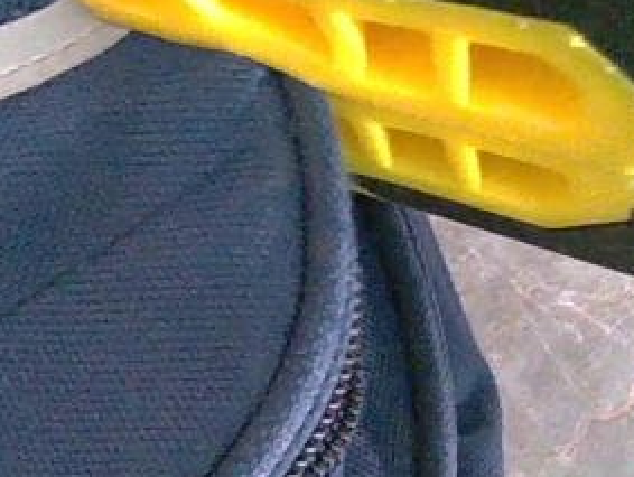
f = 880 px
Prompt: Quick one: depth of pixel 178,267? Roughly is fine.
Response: 0.10 metres.

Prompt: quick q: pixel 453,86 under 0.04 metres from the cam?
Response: No.

